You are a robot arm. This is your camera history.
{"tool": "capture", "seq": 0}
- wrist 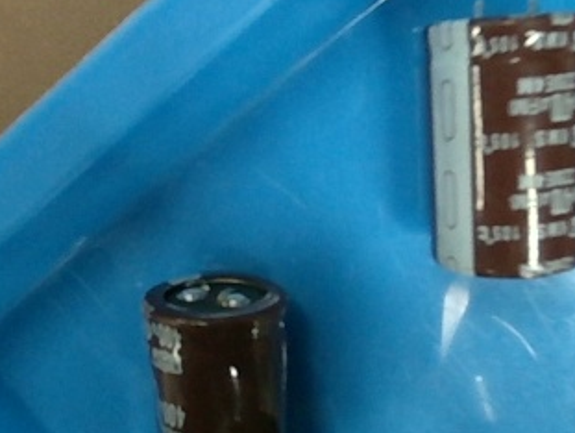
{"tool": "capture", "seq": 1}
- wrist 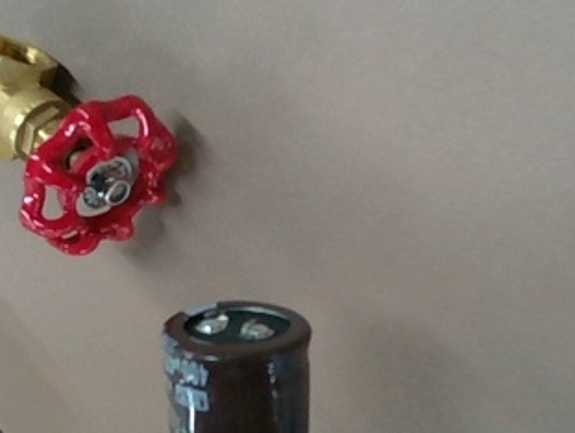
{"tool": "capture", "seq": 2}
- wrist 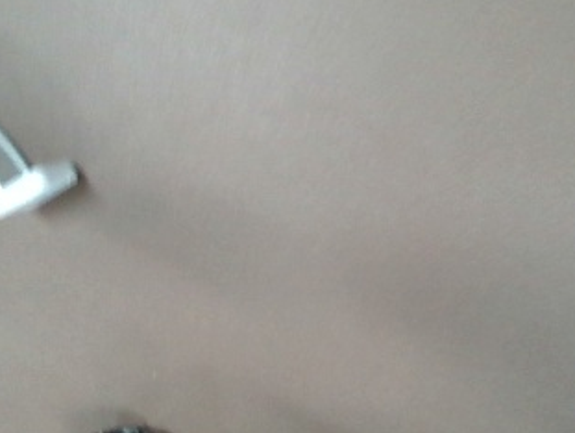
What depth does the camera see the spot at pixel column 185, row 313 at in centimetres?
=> about 28.8 cm
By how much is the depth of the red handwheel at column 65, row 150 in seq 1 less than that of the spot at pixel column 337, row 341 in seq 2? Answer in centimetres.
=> 8.5 cm
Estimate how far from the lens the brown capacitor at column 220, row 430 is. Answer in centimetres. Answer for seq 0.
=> about 13.7 cm
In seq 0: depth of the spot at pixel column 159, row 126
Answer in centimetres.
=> about 13.2 cm
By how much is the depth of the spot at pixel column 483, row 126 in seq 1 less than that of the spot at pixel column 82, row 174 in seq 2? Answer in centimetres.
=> 8.7 cm
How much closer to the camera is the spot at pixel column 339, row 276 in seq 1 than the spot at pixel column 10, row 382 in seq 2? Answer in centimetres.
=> 7.6 cm
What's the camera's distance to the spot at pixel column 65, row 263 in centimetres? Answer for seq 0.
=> about 16.1 cm
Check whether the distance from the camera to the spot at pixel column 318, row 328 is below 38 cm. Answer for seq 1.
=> yes
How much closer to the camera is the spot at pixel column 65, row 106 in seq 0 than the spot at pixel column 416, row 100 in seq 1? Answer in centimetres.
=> 8.2 cm
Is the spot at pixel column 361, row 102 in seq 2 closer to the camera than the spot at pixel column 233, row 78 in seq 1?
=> no
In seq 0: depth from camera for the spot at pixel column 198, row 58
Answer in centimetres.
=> about 12.2 cm
